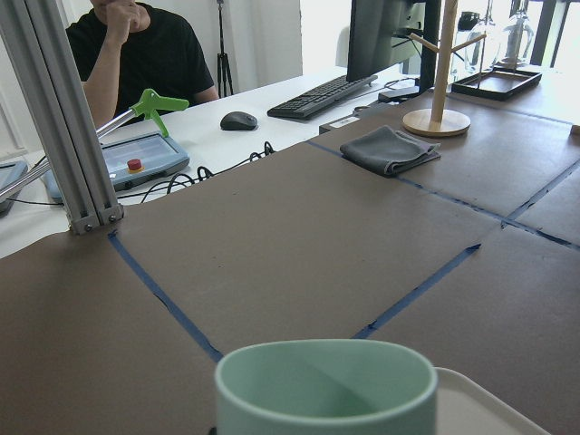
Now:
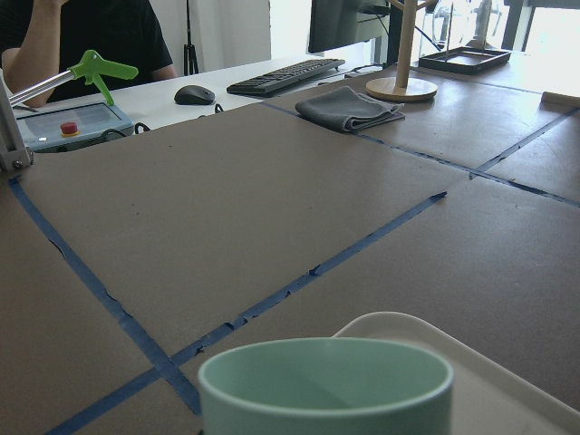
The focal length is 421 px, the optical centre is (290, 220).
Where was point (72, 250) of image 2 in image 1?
[174, 304]
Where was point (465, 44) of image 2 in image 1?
[497, 63]
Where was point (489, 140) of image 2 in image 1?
[520, 182]
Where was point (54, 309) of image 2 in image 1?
[173, 359]
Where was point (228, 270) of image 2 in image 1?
[302, 323]
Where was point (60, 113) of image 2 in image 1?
[122, 146]
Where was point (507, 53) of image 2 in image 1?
[538, 74]
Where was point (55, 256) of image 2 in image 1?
[162, 310]
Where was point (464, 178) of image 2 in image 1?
[496, 228]
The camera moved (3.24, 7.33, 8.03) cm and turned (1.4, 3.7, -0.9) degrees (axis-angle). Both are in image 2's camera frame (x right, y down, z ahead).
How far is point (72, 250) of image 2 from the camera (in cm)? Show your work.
In image 1: (174, 304)
Lens distortion: small
Without the rotation = (174, 304) rotated by (-1.4, -3.7, 0.9) degrees = (142, 314)
Shift in x = 142 - 72 = 70 px
Pixels from centre = 142 - 290 = -148 px
Depth = (focal length · move right - pixels from centre · move ahead) / shift = (421 · 3.24 - (-148) · 8.03) / 70 = (1364.04 - (-1188.44)) / 70 = 2552.48 / 70 = 36.5 cm
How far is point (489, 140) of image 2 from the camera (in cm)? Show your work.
In image 1: (520, 182)
Lens distortion: small
Without the rotation = (520, 182) rotated by (-1.4, -3.7, 0.9) degrees = (486, 197)
Shift in y = 197 - 140 = 57 px
Pixels from centre = 197 - 220 = -23 px
Depth = (focal length · move down - pixels from centre · move ahead) / shift = (421 · 7.33 - (-23) · 8.03) / 57 = (3085.93 - (-184.69)) / 57 = 3270.62 / 57 = 57.4 cm
